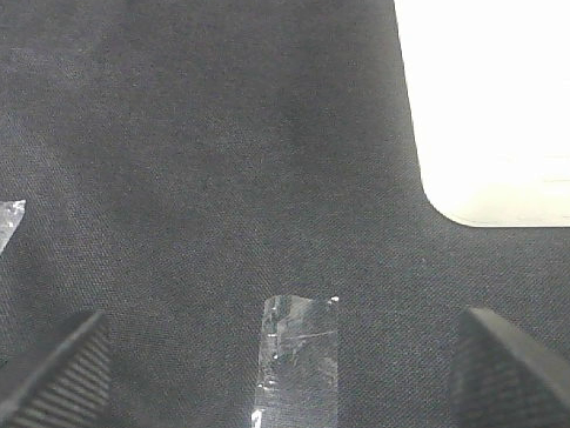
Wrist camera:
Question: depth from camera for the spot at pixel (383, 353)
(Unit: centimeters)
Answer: 32.8 centimeters

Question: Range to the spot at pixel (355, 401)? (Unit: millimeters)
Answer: 315 millimeters

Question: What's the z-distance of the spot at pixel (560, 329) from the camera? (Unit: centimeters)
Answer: 33.3 centimeters

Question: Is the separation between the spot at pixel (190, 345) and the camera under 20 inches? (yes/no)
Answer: yes

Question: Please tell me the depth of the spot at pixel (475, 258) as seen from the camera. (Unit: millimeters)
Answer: 358 millimeters

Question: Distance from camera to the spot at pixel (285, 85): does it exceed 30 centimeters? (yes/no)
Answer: yes

